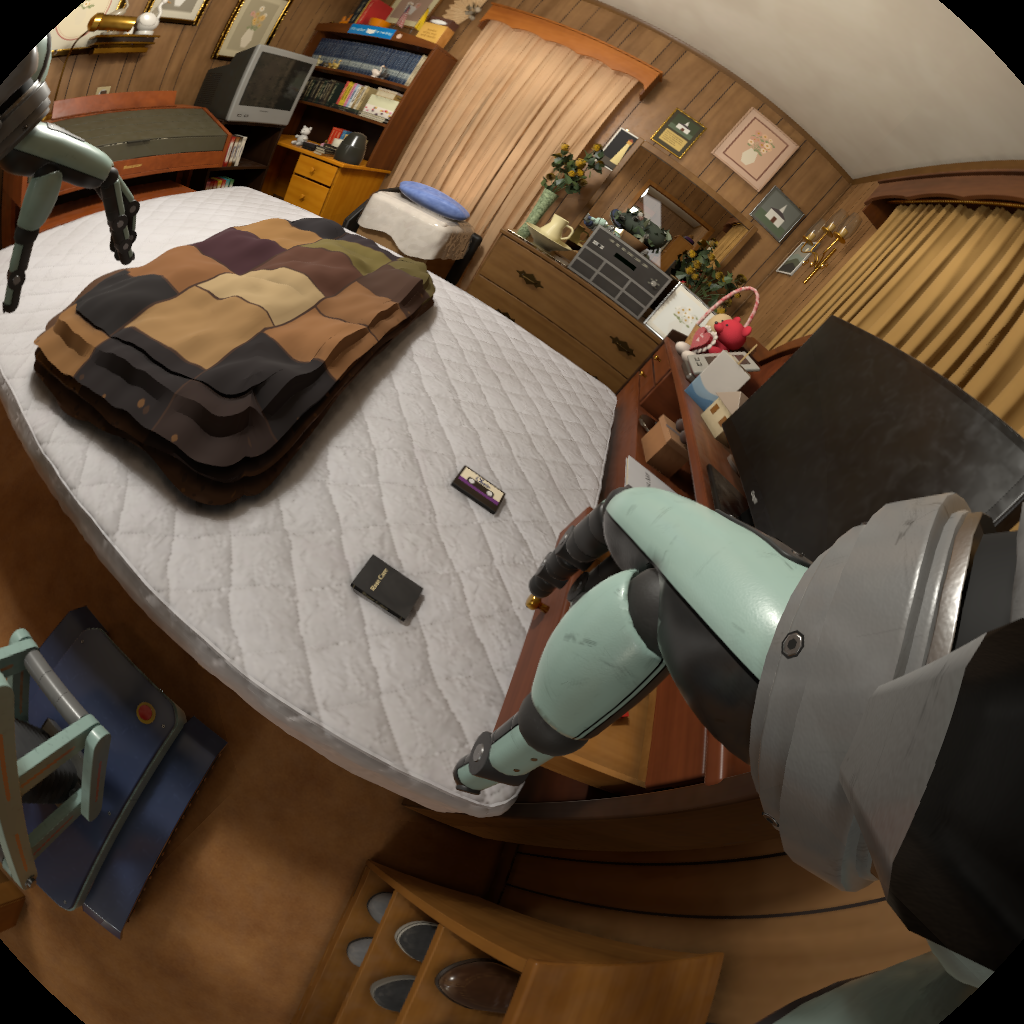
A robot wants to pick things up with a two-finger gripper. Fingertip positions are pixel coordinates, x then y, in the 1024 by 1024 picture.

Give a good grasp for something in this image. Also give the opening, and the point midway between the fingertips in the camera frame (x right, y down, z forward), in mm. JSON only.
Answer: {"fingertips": [[373, 609], [401, 566]], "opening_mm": 89, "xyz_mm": [-178, 108, 550]}

